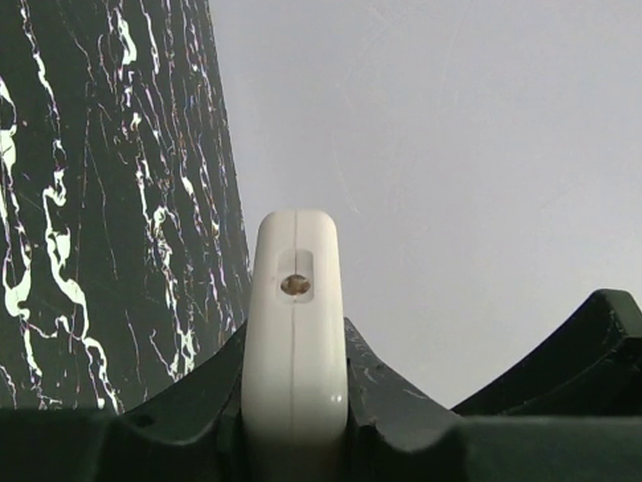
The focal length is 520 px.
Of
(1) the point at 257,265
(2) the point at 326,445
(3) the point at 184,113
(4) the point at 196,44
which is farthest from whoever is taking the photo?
(4) the point at 196,44

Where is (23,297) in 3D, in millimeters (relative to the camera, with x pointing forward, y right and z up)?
(251, -149, -28)

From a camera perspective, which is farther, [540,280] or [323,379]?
[540,280]

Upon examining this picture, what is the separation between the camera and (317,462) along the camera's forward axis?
3.29 inches

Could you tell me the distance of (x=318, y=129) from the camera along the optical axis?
2.364 ft

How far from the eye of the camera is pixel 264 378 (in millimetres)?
83

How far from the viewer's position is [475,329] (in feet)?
2.402

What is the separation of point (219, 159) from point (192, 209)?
125 millimetres

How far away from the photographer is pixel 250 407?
82mm

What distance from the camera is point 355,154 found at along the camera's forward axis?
72.1cm

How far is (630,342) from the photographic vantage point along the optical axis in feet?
0.483

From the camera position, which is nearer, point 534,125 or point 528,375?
point 528,375

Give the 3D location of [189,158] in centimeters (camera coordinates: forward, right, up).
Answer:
(51.1, -13.0, 8.2)

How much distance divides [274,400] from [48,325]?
23.2cm

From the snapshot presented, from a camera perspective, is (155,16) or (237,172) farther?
(237,172)

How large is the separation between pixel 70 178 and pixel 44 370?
115 millimetres

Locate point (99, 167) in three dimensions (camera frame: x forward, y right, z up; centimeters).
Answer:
(34.0, -14.7, 4.9)

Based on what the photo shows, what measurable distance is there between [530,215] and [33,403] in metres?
0.639

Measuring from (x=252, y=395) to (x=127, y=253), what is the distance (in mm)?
308

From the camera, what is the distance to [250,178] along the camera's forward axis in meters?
0.711

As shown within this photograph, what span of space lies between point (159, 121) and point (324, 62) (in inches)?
13.00

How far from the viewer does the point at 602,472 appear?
0.032 metres

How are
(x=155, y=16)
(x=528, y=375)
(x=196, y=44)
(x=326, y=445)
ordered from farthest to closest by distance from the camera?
(x=196, y=44) > (x=155, y=16) > (x=528, y=375) > (x=326, y=445)
